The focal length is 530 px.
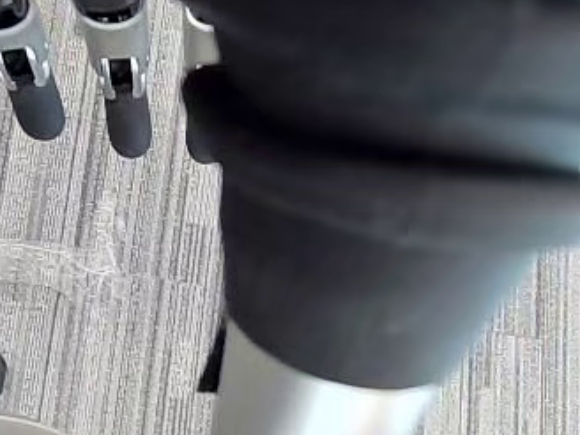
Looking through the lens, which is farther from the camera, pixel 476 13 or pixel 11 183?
pixel 11 183

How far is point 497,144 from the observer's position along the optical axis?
54 millimetres

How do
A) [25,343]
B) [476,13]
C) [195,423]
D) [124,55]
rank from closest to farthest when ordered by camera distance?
[476,13] < [124,55] < [25,343] < [195,423]

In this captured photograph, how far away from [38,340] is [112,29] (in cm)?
46.9

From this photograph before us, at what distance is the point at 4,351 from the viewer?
503 mm

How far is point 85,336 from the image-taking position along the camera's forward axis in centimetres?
55.0

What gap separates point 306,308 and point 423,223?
1.6 centimetres

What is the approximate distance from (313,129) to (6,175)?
1.818 ft

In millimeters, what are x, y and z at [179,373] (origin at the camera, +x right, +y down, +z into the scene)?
(-128, 183, 605)

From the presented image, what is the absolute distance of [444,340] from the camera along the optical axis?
0.064 metres

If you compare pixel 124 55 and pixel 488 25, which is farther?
pixel 124 55

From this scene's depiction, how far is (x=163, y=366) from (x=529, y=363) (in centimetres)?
64.1

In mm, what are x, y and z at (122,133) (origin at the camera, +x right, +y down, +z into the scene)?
(-62, -32, 195)

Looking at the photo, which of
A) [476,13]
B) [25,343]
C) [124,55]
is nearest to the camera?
[476,13]

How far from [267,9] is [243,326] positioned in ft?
0.121

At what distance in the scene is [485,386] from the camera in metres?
0.886

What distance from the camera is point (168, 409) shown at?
23.38 inches

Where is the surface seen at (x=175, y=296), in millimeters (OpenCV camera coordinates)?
(-133, 92, 612)

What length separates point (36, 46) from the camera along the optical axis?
0.444 feet

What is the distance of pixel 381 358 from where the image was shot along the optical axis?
0.213 feet

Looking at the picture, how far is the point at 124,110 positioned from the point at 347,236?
146mm

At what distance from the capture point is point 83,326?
55.0cm

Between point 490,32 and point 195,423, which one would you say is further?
point 195,423
